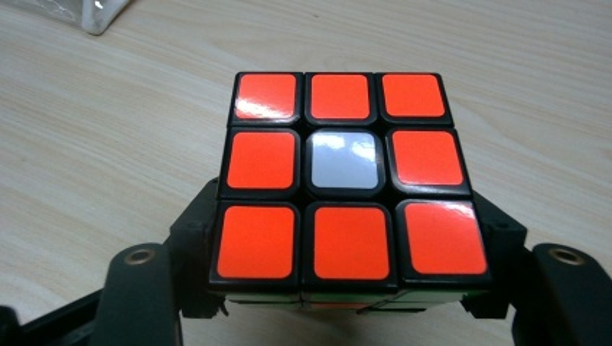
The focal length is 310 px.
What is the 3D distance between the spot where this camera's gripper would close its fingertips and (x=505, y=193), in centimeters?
10.5

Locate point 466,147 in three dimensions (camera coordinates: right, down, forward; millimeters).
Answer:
(90, -14, 174)

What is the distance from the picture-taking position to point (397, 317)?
128 millimetres

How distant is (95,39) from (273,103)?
0.639 feet

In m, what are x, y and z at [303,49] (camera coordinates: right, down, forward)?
(-0.001, -0.082, 0.210)

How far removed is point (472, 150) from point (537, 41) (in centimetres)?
12.4

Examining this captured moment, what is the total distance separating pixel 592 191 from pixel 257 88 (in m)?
0.18

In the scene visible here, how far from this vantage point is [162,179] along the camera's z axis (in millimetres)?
156

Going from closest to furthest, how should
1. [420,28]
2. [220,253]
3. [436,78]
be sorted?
[220,253]
[436,78]
[420,28]

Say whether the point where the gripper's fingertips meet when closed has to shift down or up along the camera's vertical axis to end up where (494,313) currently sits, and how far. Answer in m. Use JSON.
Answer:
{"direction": "down", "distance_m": 0.026}

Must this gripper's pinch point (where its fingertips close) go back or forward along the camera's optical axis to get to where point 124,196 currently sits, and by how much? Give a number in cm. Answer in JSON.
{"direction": "forward", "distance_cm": 3.8}

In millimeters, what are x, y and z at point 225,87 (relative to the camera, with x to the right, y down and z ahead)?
(-48, -52, 190)

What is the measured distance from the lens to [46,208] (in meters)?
0.15

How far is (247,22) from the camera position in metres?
0.22

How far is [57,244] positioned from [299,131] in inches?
5.12

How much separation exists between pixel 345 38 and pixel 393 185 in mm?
177

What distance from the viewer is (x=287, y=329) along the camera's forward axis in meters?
0.12

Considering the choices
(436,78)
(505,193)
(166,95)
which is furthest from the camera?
(166,95)

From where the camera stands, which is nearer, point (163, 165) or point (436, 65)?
point (163, 165)

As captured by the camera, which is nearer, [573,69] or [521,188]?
[521,188]

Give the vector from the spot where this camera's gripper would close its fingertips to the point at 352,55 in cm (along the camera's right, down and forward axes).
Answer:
(2.3, -8.5, 9.6)

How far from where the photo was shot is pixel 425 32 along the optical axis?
22.5 centimetres

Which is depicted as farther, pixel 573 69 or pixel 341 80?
pixel 573 69

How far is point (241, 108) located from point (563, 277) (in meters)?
0.08

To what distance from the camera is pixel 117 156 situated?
0.531 feet

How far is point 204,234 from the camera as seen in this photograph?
0.221 ft

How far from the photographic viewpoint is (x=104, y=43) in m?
0.20
